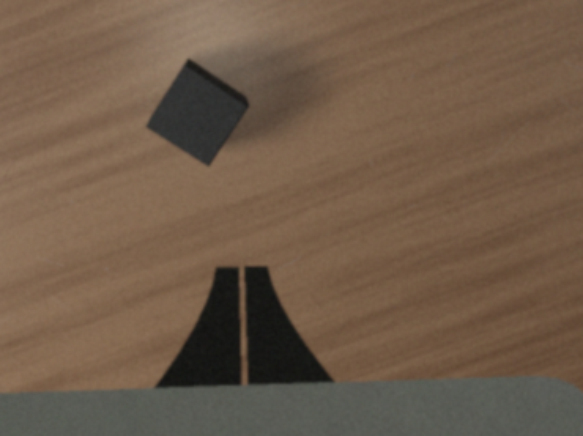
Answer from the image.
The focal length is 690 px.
What forward distance along the gripper's axis separates the fingertips from the block? Report lengths in cm. Number only. 15.1
is the block on the gripper's right side
Reply YES or NO. NO
